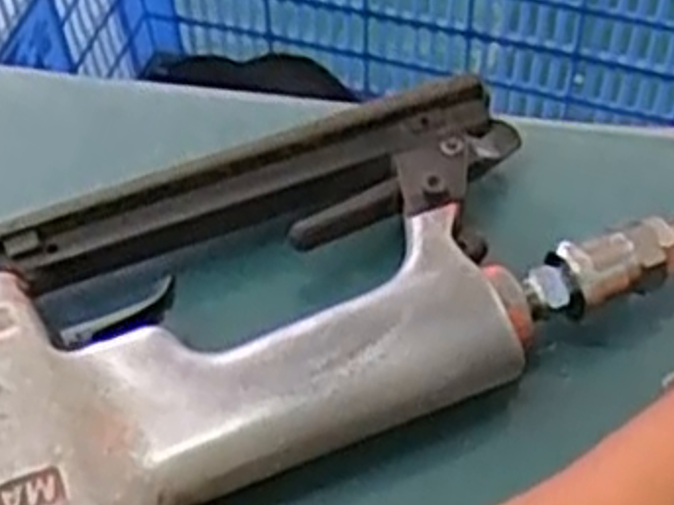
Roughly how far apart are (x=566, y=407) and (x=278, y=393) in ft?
0.307

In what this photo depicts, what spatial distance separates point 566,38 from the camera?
1285 mm

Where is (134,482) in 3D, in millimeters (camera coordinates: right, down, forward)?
(-52, 59, 321)

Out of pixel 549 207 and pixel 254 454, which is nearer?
pixel 254 454

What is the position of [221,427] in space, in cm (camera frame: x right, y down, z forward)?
(-3.1, 4.6, 33.2)

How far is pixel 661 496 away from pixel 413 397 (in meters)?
0.080

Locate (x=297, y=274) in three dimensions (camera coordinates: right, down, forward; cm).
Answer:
(-1.3, 0.7, 40.3)

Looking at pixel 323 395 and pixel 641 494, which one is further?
pixel 323 395

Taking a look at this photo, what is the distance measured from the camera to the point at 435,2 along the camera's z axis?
130.5 centimetres

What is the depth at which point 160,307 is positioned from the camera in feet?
1.233

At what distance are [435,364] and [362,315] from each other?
0.97 inches

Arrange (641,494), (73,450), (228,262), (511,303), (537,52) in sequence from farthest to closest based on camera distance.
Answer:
(537,52)
(228,262)
(511,303)
(73,450)
(641,494)

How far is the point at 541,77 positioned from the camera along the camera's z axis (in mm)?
1342

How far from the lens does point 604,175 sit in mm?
422

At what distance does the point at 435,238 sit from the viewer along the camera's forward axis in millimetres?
372

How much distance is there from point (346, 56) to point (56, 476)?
3.706ft

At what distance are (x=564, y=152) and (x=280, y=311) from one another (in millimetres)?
111

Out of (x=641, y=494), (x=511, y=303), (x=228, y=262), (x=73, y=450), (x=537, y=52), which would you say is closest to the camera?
(x=641, y=494)

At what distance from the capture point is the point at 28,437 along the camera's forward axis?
0.321m

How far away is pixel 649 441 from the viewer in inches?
11.83

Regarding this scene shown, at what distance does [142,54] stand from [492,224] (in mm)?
1091

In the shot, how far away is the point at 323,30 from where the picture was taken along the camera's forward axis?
4.543ft
